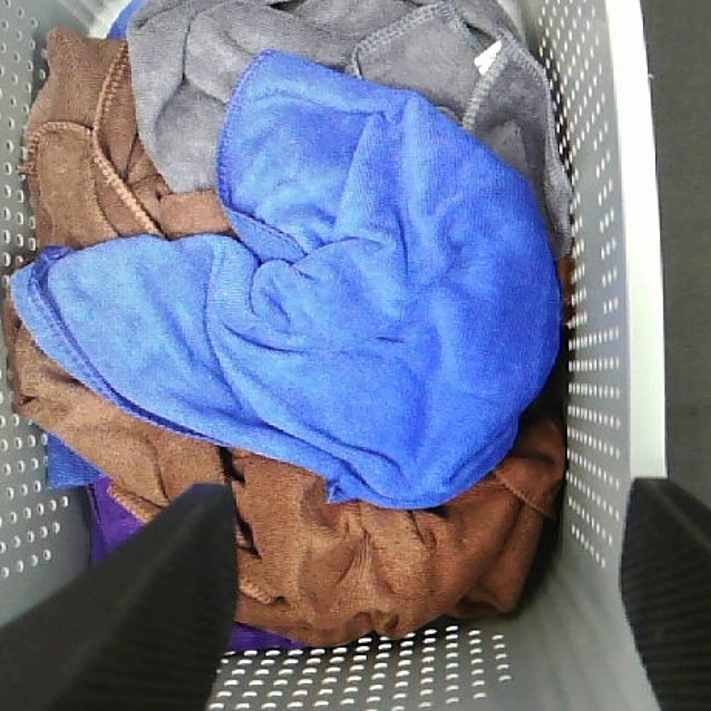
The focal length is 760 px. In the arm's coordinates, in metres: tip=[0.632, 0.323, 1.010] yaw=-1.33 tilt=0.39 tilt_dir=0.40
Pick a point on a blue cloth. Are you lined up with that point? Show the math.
Blue cloth: pixel (365, 342)
Spot straight below the gripper: (447, 417)
Gap right in the picture ≈ -0.036 m
Gap up in the picture ≈ 0.033 m
Picture right, in the arm's axes = (cos(yaw), sin(yaw)) = (cos(-1.33), sin(-1.33)) = (0.238, -0.971)
Picture up, in the arm's axes = (-sin(yaw), cos(yaw)) = (0.971, 0.238)
Move = gap right · picture right + gap up · picture up = -0.036 · (0.238, -0.971) + 0.033 · (0.971, 0.238) = (0.023, 0.043) m
Goal = tip + move = (0.632, 0.323) + (0.023, 0.043) = (0.655, 0.366) m
Length of the move = √(0.023² + 0.043²) = 0.049 m
Lined up (within 0.02 m)? 0.049 ≥ 0.02, so no
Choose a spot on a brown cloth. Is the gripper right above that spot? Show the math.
Brown cloth: pixel (331, 574)
Spot straight below the gripper: (447, 417)
Gap right in the picture ≈ -0.048 m
Gap up in the picture ≈ -0.066 m
Picture right, in the arm's axes = (cos(yaw), sin(yaw)) = (cos(-1.33), sin(-1.33)) = (0.238, -0.971)
Picture up, in the arm's axes = (-sin(yaw), cos(yaw)) = (0.971, 0.238)
Move = gap right · picture right + gap up · picture up = -0.048 · (0.238, -0.971) + (-0.066) · (0.971, 0.238) = (-0.076, 0.031) m
Goal = tip + move = (0.632, 0.323) + (-0.076, 0.031) = (0.556, 0.354) m
Length of the move = √((-0.076)² + 0.031²) = 0.082 m
Lined up (within 0.02 m)? 0.082 ≥ 0.02, so no
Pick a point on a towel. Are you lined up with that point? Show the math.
Towel: pixel (193, 45)
Spot straight below the gripper: (447, 417)
Gap right in the picture ≈ -0.111 m
Gap up in the picture ≈ 0.159 m
Picture right, in the arm's axes = (cos(yaw), sin(yaw)) = (cos(-1.33), sin(-1.33)) = (0.238, -0.971)
Picture up, in the arm's axes = (-sin(yaw), cos(yaw)) = (0.971, 0.238)
Move = gap right · picture right + gap up · picture up = -0.111 · (0.238, -0.971) + 0.159 · (0.971, 0.238) = (0.128, 0.146) m
Goal = tip + move = (0.632, 0.323) + (0.128, 0.146) = (0.760, 0.469) m
Length of the move = √(0.128² + 0.146²) = 0.194 m
Lined up (within 0.02 m)? 0.194 ≥ 0.02, so no
